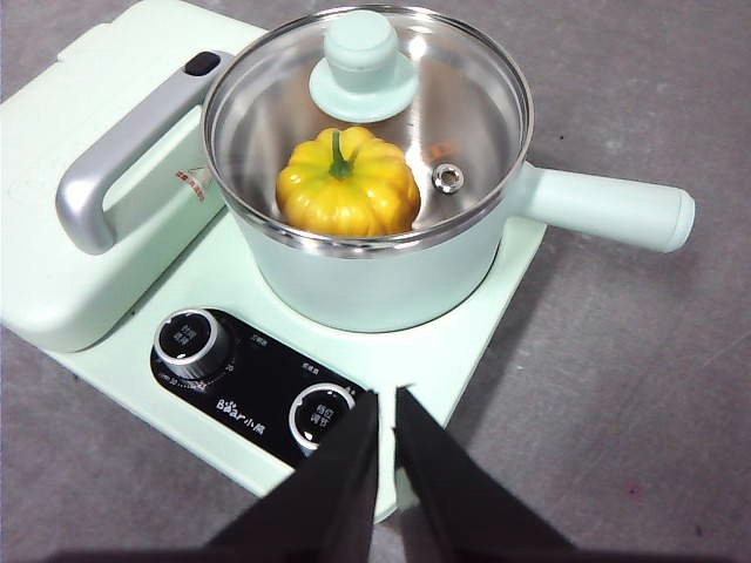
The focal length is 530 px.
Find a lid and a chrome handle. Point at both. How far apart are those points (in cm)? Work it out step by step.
Lid: pixel (465, 122), depth ≈ 27.5 cm
Chrome handle: pixel (95, 170), depth ≈ 26.7 cm
Offset in the image plane ≈ 18.8 cm
Depth offset = 27.5 - 26.7 = 0.8 cm
Straight-line distance = sqrt(offset in the image plane^2 + depth offset^2) = sqrt(18.8^2 + 0.8^2) = 18.8 cm
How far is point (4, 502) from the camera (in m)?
0.31
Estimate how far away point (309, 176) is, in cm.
28.8
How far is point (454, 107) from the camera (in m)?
0.28
